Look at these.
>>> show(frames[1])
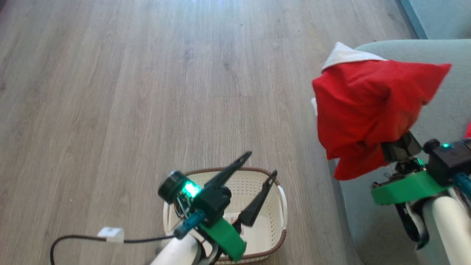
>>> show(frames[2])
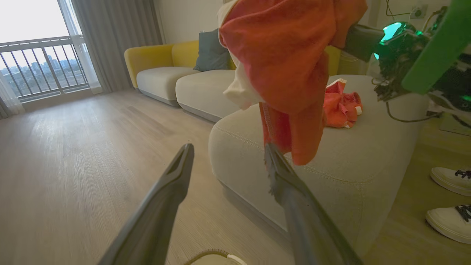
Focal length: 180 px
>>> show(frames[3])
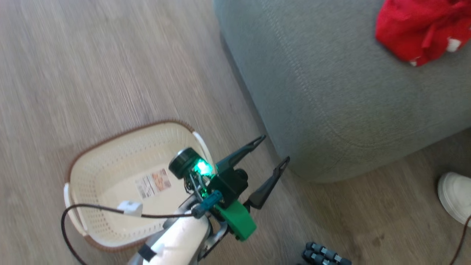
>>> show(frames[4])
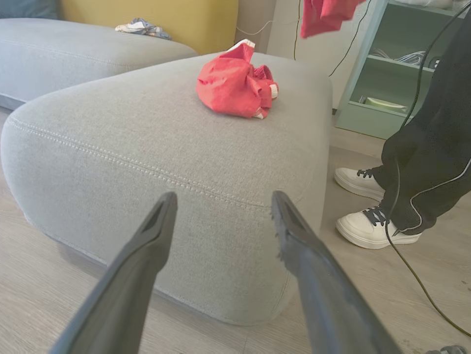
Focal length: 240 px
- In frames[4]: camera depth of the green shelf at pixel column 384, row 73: 139 centimetres
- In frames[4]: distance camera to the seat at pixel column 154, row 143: 33 centimetres
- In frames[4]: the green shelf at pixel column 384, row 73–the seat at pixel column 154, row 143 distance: 156 centimetres
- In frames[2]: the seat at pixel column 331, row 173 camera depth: 38 centimetres
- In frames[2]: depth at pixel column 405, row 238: 56 centimetres
